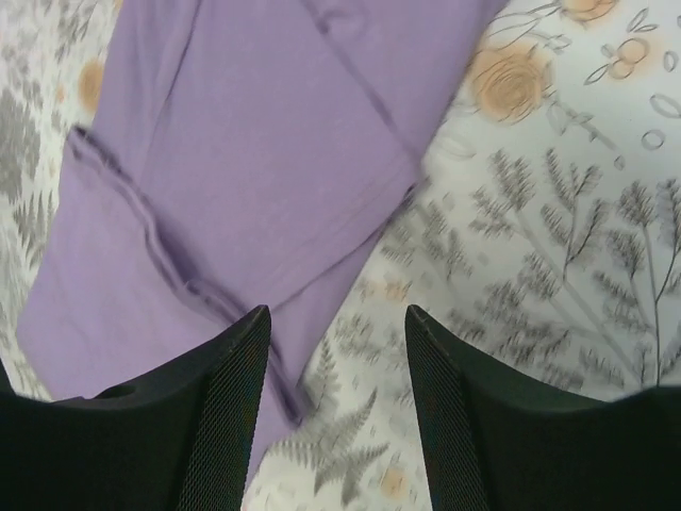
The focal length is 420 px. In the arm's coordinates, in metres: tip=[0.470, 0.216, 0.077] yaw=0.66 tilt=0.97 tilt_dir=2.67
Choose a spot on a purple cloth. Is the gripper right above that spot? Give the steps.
Purple cloth: at (263, 128)
Going straight down, the gripper lands at: (402, 297)
Error right in the image ≈ -0.084 m
Error up in the image ≈ 0.091 m
Image right, in the arm's axes = (cos(yaw), sin(yaw)) = (cos(0.66), sin(0.66)) = (0.790, 0.613)
Image up, in the arm's axes = (-sin(yaw), cos(yaw)) = (-0.613, 0.790)
Move = error right * image right + error up * image up = -0.084 * (0.790, 0.613) + 0.091 * (-0.613, 0.790) = (-0.122, 0.020) m
Target = tip + move = (0.470, 0.216) + (-0.122, 0.020) = (0.348, 0.236) m
Length of the move = sqrt((-0.122)^2 + 0.020^2) = 0.124 m
Lined up (within 0.02 m)? 0.124 >= 0.02, so no
